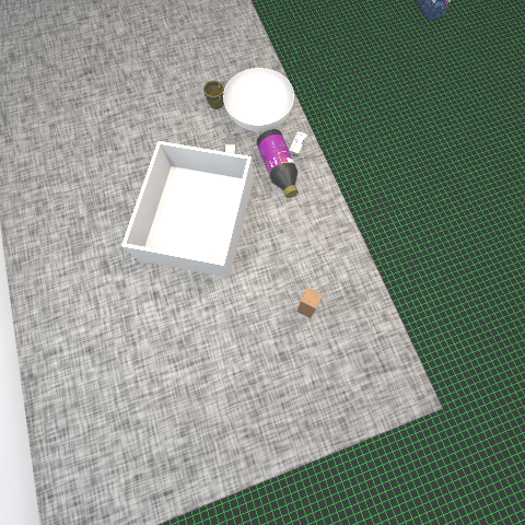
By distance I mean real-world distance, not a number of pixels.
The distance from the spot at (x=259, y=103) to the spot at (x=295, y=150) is 17.6 centimetres.
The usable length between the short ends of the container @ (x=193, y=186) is 22.9 centimetres.
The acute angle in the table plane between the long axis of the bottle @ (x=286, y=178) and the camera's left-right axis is 71°.
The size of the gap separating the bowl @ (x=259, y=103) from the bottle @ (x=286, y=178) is 1.5 centimetres.
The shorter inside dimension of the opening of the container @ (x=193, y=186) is 18.9 centimetres.
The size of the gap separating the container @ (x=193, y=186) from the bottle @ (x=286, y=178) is 3.2 centimetres.
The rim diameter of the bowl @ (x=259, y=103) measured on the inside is 16.2 centimetres.
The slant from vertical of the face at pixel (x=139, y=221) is 1°.
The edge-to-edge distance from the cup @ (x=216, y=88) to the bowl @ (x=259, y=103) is 0.9 centimetres.
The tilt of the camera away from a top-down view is 18°.
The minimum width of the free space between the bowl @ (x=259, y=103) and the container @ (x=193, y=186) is 9.9 centimetres.
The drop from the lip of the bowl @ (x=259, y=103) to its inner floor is 6.1 centimetres.
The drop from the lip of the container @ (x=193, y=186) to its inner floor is 8.4 centimetres.
